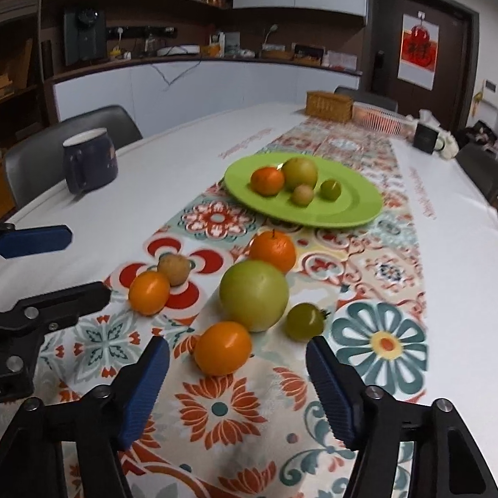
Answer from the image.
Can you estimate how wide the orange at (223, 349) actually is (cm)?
3.7 centimeters
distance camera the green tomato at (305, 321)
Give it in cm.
17.1 centimeters
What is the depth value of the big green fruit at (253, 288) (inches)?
6.5 inches
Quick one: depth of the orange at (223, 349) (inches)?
5.9 inches
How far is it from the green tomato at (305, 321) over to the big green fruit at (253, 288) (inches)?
1.7 inches
